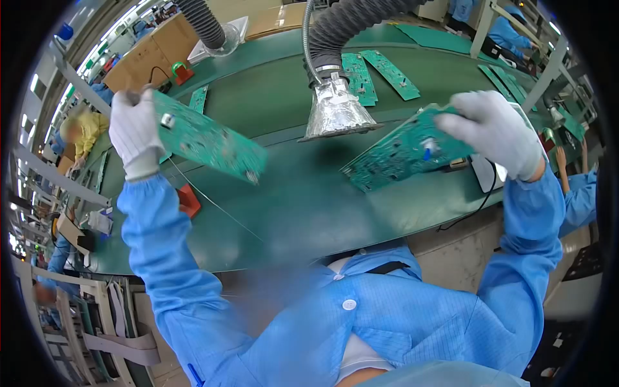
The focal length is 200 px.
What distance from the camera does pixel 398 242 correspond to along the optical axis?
0.549 metres

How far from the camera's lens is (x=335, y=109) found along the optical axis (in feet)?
1.042

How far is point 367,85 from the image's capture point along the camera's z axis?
0.537 meters

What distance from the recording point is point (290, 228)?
1.567 ft

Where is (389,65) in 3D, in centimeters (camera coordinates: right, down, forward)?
(29.2, -50.2, 56.8)

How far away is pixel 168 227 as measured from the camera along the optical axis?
8.32 inches

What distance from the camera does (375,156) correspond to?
31.7 cm

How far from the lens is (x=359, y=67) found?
0.566 metres

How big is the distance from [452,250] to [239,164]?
4.416 feet

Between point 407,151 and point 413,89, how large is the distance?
447 millimetres

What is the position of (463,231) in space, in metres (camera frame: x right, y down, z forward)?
(1.111, 0.218, 1.119)

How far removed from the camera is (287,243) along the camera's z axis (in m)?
0.479

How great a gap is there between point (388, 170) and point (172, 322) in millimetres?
429

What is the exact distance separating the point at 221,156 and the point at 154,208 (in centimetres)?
16.8

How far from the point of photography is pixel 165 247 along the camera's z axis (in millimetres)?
208

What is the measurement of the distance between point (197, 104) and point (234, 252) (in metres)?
0.560

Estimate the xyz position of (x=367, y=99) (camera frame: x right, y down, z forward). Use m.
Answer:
(0.170, -0.301, 0.516)
